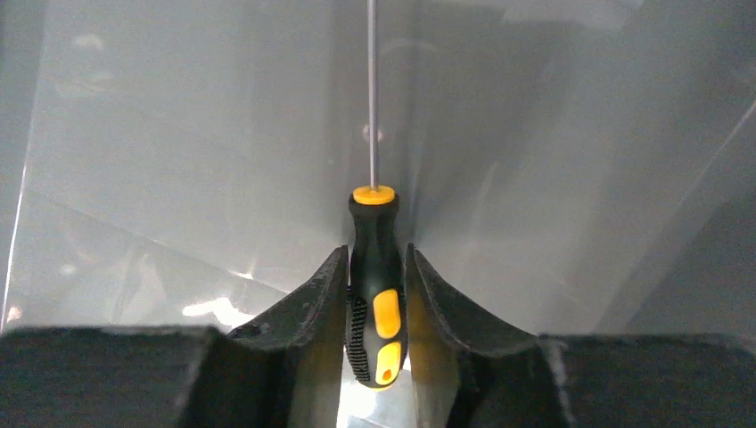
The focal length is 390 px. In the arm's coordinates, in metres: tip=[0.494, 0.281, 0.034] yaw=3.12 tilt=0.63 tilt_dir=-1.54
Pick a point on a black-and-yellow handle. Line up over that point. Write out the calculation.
Black-and-yellow handle: at (376, 285)
Going straight down, the gripper lands at: (377, 257)
Offset right in the image ≈ 0.000 m
Offset up in the image ≈ -0.004 m
Image right, in the arm's axes = (cos(yaw), sin(yaw)) = (cos(3.12), sin(3.12)) = (-1.000, 0.022)
Image up, in the arm's axes = (-sin(yaw), cos(yaw)) = (-0.022, -1.000)
Move = offset right · image right + offset up · image up = 0.000 · (-1.000, 0.022) + (-0.004) · (-0.022, -1.000) = (0.000, 0.004) m
Target = tip + move = (0.494, 0.281) + (0.000, 0.004) = (0.494, 0.285) m
Distance to move = √(0.000² + 0.004²) = 0.004 m
Already lined up (within 0.02 m)? 0.004 < 0.02, so yes
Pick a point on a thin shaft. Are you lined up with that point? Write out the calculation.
Thin shaft: at (372, 89)
Going straight down, the gripper lands at: (377, 257)
Offset right in the image ≈ -0.002 m
Offset up in the image ≈ 0.063 m
Image right, in the arm's axes = (cos(yaw), sin(yaw)) = (cos(3.12), sin(3.12)) = (-1.000, 0.022)
Image up, in the arm's axes = (-sin(yaw), cos(yaw)) = (-0.022, -1.000)
Move = offset right · image right + offset up · image up = -0.002 · (-1.000, 0.022) + 0.063 · (-0.022, -1.000) = (0.001, -0.063) m
Target = tip + move = (0.494, 0.281) + (0.001, -0.063) = (0.495, 0.218) m
Distance to move = √(0.001² + (-0.063)²) = 0.063 m
Lined up (within 0.02 m)? 0.063 ≥ 0.02, so no
